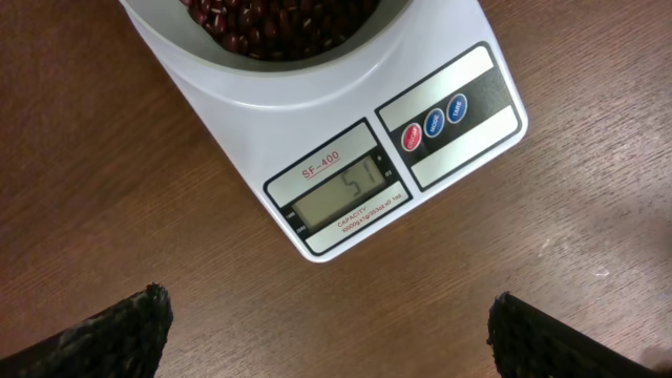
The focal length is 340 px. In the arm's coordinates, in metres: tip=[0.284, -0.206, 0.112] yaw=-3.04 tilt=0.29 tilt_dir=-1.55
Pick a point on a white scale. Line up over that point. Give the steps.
White scale: pixel (441, 117)
Spot straight below the gripper: (331, 217)
Gap right in the picture ≈ 0.060 m
Gap up in the picture ≈ 0.057 m
Picture right, in the arm's axes = (cos(yaw), sin(yaw)) = (cos(-3.04), sin(-3.04)) = (-0.995, -0.101)
Picture up, in the arm's axes = (-sin(yaw), cos(yaw)) = (0.101, -0.995)
Move = gap right · picture right + gap up · picture up = 0.060 · (-0.995, -0.101) + 0.057 · (0.101, -0.995) = (-0.054, -0.063) m
Target = tip + move = (0.284, -0.206) + (-0.054, -0.063) = (0.230, -0.269) m
Length of the move = √((-0.054)² + (-0.063)²) = 0.083 m
Lined up before the move (within 0.02 m)? 0.083 ≥ 0.02, so no
